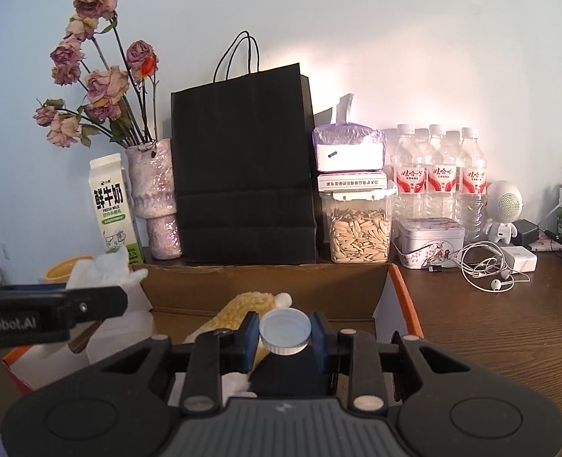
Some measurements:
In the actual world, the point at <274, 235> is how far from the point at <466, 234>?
Approximately 357 millimetres.
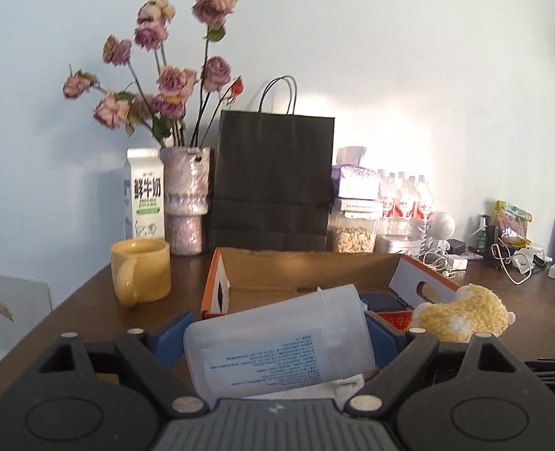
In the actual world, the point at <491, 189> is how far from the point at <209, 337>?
Approximately 1027 millimetres.
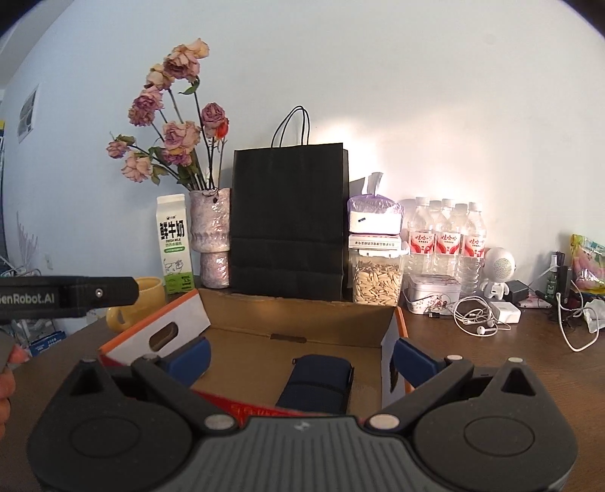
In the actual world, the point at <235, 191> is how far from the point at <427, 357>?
Approximately 572 millimetres.
